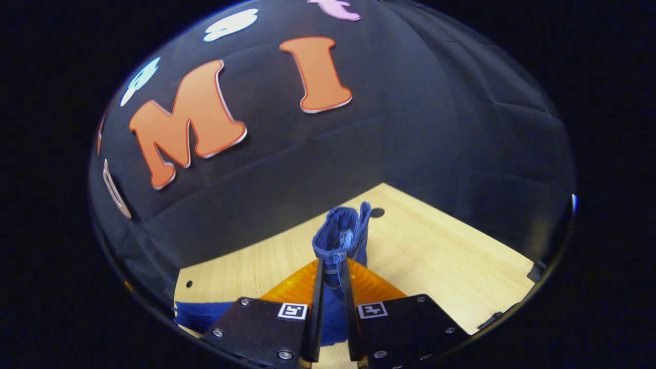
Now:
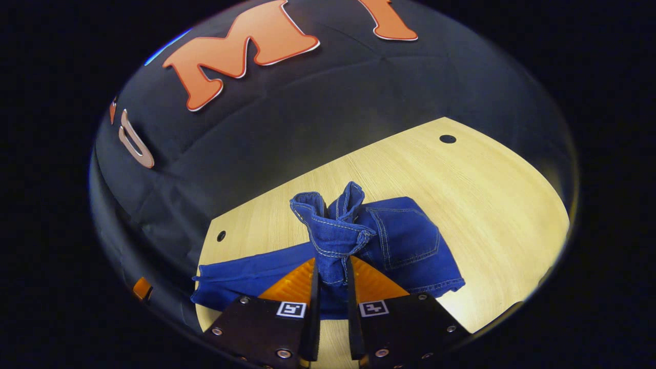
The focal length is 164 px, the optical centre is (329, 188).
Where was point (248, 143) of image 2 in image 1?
[204, 216]
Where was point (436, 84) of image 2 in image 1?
[375, 148]
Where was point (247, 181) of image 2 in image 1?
[207, 245]
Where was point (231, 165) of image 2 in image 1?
[193, 231]
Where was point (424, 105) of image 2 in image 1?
[362, 172]
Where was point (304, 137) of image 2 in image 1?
[248, 213]
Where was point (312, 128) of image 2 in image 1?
[254, 206]
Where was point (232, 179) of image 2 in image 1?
[195, 242]
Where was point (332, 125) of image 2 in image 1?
[271, 203]
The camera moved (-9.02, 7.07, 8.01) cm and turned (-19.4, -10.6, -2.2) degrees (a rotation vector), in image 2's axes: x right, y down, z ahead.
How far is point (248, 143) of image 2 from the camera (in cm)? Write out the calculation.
Match in image 1: (204, 216)
Lens distortion: too large to triangulate
Depth by eye ≈ 37.1 cm
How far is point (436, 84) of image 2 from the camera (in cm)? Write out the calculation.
Match in image 1: (375, 148)
Lens distortion: too large to triangulate
Depth by eye ≈ 33.8 cm
